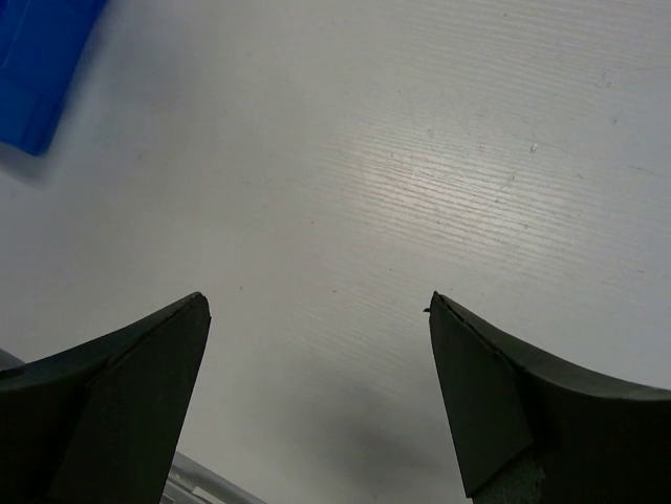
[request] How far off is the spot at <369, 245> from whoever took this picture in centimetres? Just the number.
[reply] 27.8
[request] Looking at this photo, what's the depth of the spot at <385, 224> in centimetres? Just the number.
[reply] 27.6
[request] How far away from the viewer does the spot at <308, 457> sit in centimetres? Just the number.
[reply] 27.9
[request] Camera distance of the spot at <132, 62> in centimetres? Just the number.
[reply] 34.8
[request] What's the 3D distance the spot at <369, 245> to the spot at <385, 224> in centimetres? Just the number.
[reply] 1.8
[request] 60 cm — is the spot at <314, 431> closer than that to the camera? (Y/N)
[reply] Y.
